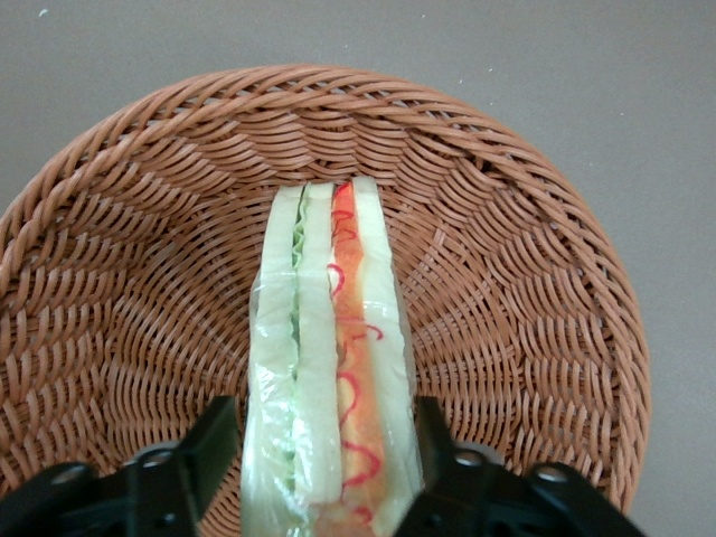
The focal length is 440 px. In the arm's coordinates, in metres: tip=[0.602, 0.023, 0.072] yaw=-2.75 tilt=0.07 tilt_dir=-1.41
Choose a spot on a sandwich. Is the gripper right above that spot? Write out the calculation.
Sandwich: pixel (330, 369)
Where the gripper would land: (328, 413)
Error right in the picture ~ 0.002 m
Error up in the picture ~ 0.024 m
Picture right, in the arm's axes = (cos(yaw), sin(yaw)) = (cos(-2.75), sin(-2.75)) = (-0.924, -0.382)
Picture up, in the arm's axes = (-sin(yaw), cos(yaw)) = (0.382, -0.924)
Move = error right * picture right + error up * picture up = 0.002 * (-0.924, -0.382) + 0.024 * (0.382, -0.924) = (0.007, -0.023) m
New position = tip + move = (0.602, 0.023) + (0.007, -0.023) = (0.609, 0.000) m
Length of the move = sqrt(0.007**2 + (-0.023)**2) = 0.024 m
Lined up (within 0.02 m)? 0.024 >= 0.02, so no
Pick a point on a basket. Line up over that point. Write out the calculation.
Basket: pixel (113, 280)
Where the gripper would land: (328, 413)
Error right in the picture ~ -0.106 m
Error up in the picture ~ 0.046 m
Picture right, in the arm's axes = (cos(yaw), sin(yaw)) = (cos(-2.75), sin(-2.75)) = (-0.924, -0.382)
Picture up, in the arm's axes = (-sin(yaw), cos(yaw)) = (0.382, -0.924)
Move = error right * picture right + error up * picture up = -0.106 * (-0.924, -0.382) + 0.046 * (0.382, -0.924) = (0.116, -0.002) m
New position = tip + move = (0.602, 0.023) + (0.116, -0.002) = (0.718, 0.021) m
Length of the move = sqrt(0.116**2 + (-0.002)**2) = 0.116 m
Lined up before moving (within 0.02 m)? 0.116 >= 0.02, so no
